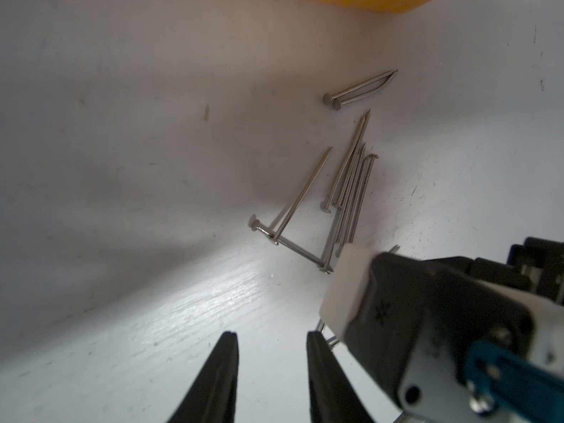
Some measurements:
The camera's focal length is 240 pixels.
Say which is nearer to the lens: pixel (125, 245) or pixel (210, 342).
pixel (125, 245)

Need to know the nearer one: pixel (325, 39) or pixel (171, 136).
pixel (171, 136)

Estimate the depth separation of pixel (323, 130) relative to pixel (34, 131). I need it in centimeters. Number only.
7.0

Are the camera and pixel (347, 218) separated by more than 10 cm? Reply YES or NO.
YES

Let me check the distance from pixel (125, 245) to pixel (210, 342). I need it in centimeters. Number only.
6.8

What is the direct line distance between pixel (323, 130) and pixel (34, 131), in centimeters? Number only.
14.5

